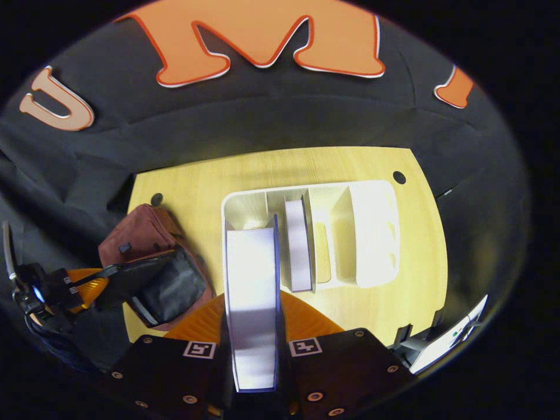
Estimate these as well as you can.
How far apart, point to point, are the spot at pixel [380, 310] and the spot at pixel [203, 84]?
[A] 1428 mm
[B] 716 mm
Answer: B
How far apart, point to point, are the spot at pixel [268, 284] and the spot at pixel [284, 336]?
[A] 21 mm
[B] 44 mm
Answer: B
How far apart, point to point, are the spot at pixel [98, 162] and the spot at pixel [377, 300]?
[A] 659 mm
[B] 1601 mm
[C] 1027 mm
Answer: C
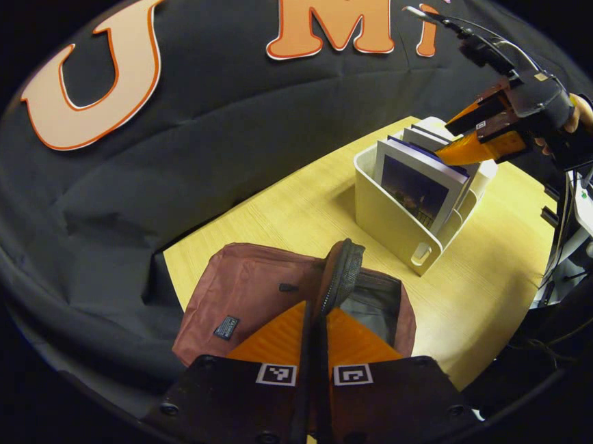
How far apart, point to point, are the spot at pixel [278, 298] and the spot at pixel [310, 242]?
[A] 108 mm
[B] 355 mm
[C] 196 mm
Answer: C
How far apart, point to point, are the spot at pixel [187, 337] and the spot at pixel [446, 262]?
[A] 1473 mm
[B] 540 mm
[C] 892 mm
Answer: B
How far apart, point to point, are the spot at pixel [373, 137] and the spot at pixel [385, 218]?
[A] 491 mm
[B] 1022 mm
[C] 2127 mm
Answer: A
